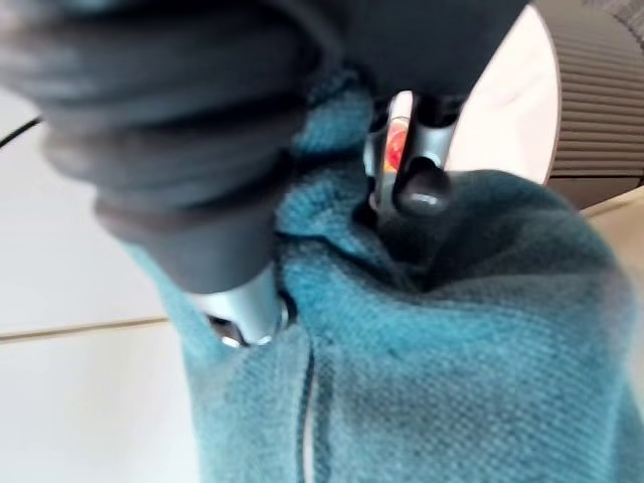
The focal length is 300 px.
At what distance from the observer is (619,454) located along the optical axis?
7.2cm

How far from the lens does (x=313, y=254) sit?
0.082 metres

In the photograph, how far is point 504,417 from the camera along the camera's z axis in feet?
0.234

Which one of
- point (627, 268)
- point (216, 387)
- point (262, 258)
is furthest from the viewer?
point (627, 268)

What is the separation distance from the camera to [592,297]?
77 mm

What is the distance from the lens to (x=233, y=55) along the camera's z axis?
0.046m

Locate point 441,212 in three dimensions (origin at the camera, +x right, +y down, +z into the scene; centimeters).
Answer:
(4.6, -1.4, 10.9)

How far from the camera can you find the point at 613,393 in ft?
0.236

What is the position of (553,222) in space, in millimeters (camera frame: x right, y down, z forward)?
(74, -9, 93)

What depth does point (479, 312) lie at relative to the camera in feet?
0.243

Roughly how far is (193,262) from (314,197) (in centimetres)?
3.2

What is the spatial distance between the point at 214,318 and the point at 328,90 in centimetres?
6.0

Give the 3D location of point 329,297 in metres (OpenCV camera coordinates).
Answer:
(0.004, 0.012, 0.083)

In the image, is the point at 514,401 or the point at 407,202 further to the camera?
the point at 407,202

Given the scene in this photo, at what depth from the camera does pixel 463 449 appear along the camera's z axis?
0.071 metres

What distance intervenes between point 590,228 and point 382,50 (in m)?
0.085

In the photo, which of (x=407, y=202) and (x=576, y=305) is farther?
(x=407, y=202)

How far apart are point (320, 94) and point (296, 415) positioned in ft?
0.254

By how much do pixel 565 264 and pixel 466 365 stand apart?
0.043m

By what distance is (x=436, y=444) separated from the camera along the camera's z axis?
73 millimetres

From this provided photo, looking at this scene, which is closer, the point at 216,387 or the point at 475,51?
the point at 475,51

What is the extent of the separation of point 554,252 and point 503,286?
0.025 m

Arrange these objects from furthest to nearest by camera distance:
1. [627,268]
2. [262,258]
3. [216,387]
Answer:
[627,268] → [216,387] → [262,258]
